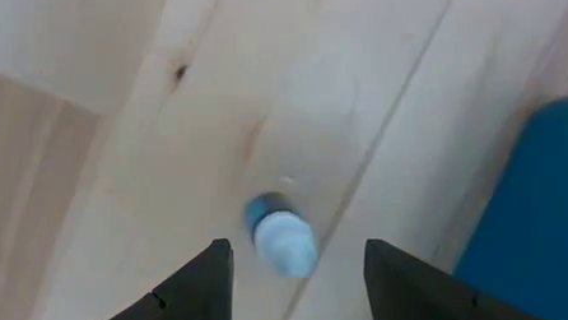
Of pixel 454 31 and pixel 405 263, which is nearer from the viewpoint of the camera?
pixel 405 263

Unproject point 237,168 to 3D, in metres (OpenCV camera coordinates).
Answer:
(-0.017, 0.003, 0.151)

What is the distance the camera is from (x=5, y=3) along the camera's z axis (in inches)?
4.98

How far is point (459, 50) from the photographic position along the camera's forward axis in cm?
16.0

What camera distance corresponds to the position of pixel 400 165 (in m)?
0.163

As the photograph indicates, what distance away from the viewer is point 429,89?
0.160 meters

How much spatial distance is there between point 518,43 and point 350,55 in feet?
0.220

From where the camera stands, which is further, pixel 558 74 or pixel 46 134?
pixel 558 74

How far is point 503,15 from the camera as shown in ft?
0.529

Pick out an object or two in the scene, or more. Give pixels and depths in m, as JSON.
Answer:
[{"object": "bottle", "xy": [282, 239], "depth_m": 0.128}]

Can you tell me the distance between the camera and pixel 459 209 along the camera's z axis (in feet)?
0.564

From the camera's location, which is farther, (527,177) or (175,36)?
(527,177)

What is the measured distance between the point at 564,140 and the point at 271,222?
0.351 ft

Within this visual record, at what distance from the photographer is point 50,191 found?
138 mm

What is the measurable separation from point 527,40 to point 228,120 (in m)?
0.118

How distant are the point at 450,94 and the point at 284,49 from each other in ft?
0.218

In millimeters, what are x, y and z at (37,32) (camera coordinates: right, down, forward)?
(-79, -41, 130)

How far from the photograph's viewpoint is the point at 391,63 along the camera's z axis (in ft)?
0.510
